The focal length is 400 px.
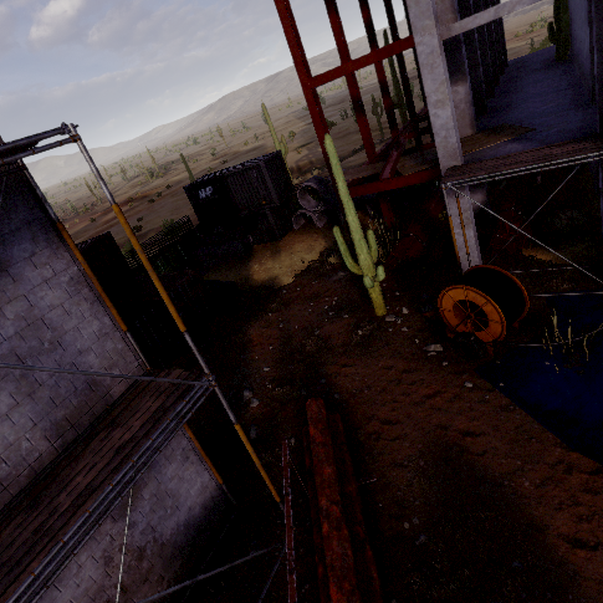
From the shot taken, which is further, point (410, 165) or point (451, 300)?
point (410, 165)

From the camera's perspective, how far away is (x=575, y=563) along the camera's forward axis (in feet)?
21.7

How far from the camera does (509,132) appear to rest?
1374 centimetres

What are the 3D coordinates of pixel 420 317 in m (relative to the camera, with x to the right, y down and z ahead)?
(3.88, 0.49, 13.33)

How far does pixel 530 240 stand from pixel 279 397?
422 inches

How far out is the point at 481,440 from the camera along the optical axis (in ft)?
29.1

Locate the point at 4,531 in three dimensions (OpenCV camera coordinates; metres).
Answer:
(-3.71, 2.85, 4.91)

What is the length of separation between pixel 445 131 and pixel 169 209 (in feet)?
210

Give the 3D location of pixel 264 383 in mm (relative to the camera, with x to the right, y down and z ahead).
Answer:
(-1250, 2645, 13104)

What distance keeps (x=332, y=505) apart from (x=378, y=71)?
63.2 ft

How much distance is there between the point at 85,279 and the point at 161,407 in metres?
2.46

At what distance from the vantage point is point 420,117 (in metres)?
23.2

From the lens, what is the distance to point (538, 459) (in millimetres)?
8150

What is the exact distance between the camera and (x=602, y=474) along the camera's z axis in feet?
24.8

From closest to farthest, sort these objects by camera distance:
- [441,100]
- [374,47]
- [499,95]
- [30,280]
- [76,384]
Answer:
[30,280], [76,384], [441,100], [374,47], [499,95]

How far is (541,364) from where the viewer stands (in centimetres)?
1005

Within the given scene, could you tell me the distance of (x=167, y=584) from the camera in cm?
758

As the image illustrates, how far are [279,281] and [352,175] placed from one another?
6.34 m

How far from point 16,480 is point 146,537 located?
8.90 feet

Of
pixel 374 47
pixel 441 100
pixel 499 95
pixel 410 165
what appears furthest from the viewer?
pixel 499 95

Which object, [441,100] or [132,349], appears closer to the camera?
[132,349]

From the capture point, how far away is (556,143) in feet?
35.9

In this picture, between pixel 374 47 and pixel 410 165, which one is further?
pixel 374 47
